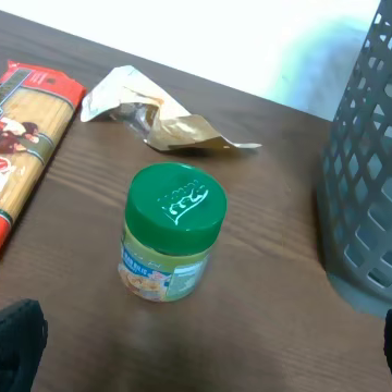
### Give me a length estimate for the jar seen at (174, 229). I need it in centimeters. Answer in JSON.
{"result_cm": 10.2}

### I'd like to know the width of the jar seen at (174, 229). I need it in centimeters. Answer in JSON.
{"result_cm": 6.0}

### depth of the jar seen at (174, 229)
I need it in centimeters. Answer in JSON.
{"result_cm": 20.9}

